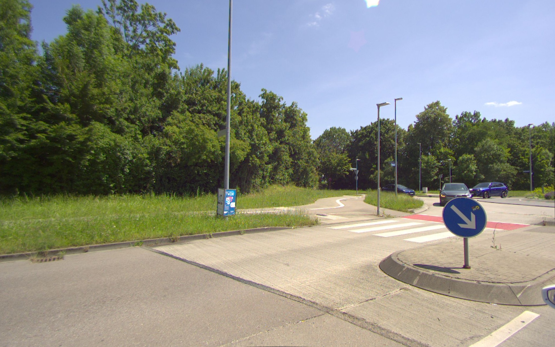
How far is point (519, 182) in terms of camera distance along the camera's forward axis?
58.5 metres

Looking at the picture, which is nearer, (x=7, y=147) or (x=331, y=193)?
(x=7, y=147)

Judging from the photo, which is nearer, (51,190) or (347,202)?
(51,190)

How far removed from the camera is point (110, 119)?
1821 cm

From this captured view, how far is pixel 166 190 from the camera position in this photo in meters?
18.0

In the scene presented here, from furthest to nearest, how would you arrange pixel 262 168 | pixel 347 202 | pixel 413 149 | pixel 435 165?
pixel 413 149
pixel 435 165
pixel 262 168
pixel 347 202

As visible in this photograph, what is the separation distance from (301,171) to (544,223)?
79.9 feet

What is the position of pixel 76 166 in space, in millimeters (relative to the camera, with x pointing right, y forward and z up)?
(-10998, 15410, 447)

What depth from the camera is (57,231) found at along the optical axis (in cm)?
691

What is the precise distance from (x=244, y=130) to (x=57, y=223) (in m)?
16.5

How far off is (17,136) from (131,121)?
6.59 m

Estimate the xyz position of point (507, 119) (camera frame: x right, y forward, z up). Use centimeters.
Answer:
(5206, 6508, 1236)

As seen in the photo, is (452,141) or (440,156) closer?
(440,156)

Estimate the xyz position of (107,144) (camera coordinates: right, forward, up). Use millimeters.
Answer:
(-10107, 16694, 1738)

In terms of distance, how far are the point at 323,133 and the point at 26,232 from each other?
250 feet

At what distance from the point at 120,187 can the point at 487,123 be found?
64536 millimetres

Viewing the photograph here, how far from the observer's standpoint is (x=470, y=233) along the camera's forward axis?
4.28 metres

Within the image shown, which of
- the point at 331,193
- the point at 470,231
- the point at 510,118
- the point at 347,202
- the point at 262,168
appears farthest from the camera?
the point at 510,118

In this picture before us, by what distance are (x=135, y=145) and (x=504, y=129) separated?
77.3 metres

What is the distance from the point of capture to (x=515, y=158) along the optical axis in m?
58.4

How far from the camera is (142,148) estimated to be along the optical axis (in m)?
18.1

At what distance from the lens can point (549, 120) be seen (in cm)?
6671

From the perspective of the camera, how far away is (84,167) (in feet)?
51.8
